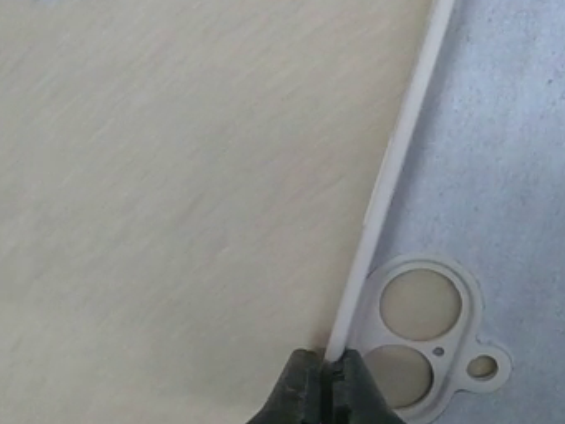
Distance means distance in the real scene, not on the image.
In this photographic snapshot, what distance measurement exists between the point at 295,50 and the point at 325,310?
0.171 feet

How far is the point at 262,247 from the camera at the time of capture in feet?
0.480

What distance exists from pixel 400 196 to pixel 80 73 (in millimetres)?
64

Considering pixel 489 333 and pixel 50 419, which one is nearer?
pixel 489 333

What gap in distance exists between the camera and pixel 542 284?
140mm

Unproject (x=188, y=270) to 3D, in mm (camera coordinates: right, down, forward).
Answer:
(-19, 12, 150)

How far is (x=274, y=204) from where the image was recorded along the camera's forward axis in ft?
0.471

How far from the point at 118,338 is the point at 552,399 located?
94 millimetres

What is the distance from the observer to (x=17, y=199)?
0.150m

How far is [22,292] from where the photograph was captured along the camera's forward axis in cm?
15.6

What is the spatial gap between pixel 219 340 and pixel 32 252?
4.3 centimetres

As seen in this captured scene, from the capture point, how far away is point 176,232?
0.148 m

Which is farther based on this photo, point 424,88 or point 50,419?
point 50,419

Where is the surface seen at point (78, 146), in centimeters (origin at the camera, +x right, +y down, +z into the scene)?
(-3.9, -1.2, 14.5)

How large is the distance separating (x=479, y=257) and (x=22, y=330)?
99 mm

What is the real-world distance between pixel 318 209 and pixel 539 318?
5.0 centimetres

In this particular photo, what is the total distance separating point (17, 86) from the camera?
0.471 ft

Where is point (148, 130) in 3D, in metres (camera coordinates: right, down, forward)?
(-0.025, -0.015, 0.143)

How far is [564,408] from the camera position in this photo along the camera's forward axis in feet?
0.479

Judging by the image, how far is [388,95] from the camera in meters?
0.135

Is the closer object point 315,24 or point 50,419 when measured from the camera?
point 315,24
